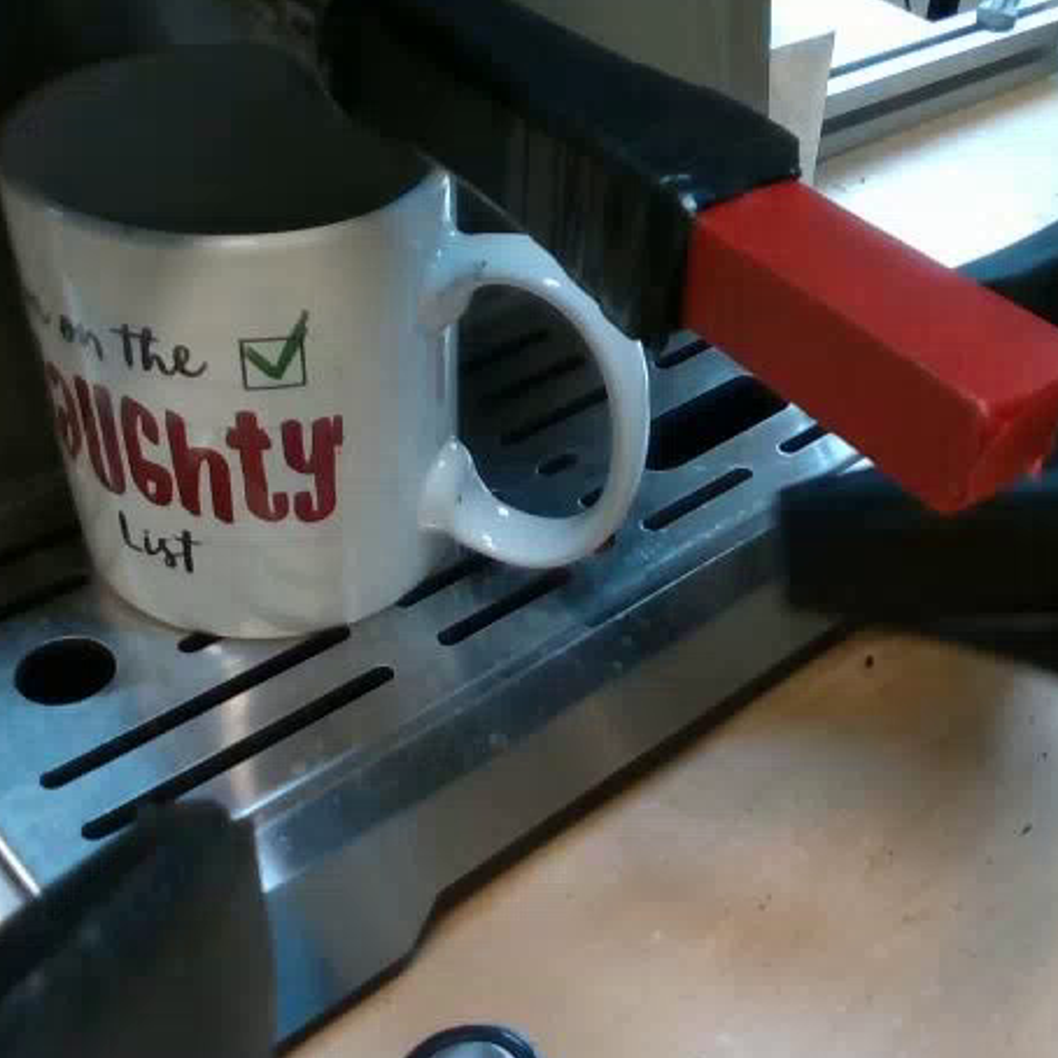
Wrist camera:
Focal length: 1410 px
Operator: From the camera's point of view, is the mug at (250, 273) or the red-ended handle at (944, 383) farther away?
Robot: The mug
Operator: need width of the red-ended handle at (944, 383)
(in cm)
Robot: 2.3 centimetres
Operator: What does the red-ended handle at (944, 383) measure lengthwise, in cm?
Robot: 4.9 centimetres
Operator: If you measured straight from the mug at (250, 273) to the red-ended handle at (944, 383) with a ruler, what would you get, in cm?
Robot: 13.7 centimetres
